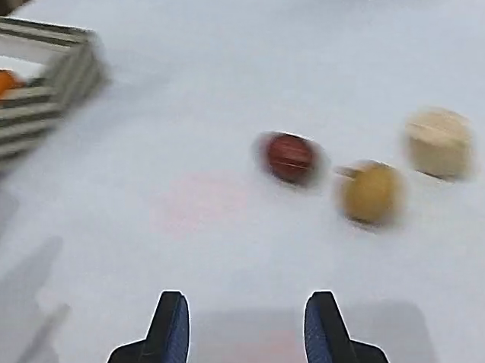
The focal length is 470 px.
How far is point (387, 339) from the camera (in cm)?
15.6
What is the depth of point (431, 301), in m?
0.16
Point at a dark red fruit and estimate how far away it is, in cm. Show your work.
Pixel: (287, 154)
Opposite edges: (282, 179), (296, 136)
Apparent size = sqrt((296 - 282)^2 + (179 - 136)^2) = 45 px
Actual size ≈ 2.0 cm
Depth = focal length * actual size / apparent size = 470 * 2.0 / 45 = 20.9 cm
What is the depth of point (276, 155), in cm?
20.6
